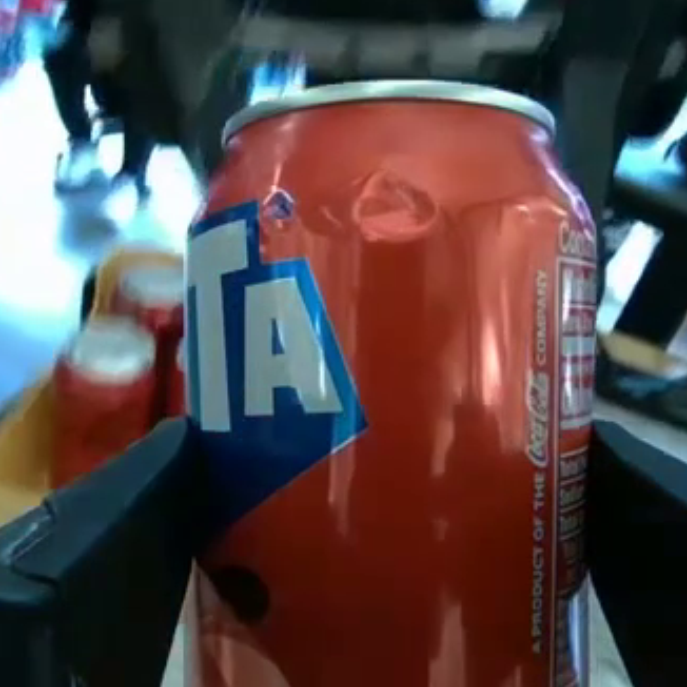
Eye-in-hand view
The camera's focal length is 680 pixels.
### I'm aiming for the red soda can at pixel (104, 369): left or right from here? Answer in a sentence.
For the red soda can at pixel (104, 369), it's left.

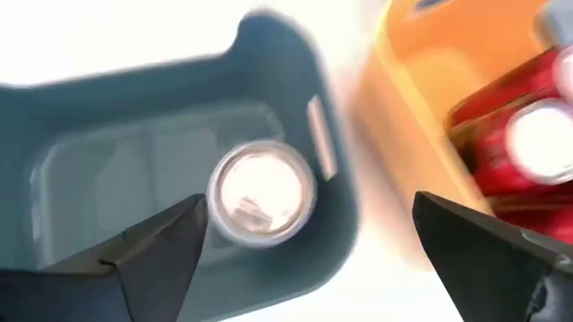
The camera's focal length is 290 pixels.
### I'm aiming for the red can at pixel (522, 144): left or right from here? Answer in a sentence.
For the red can at pixel (522, 144), it's right.

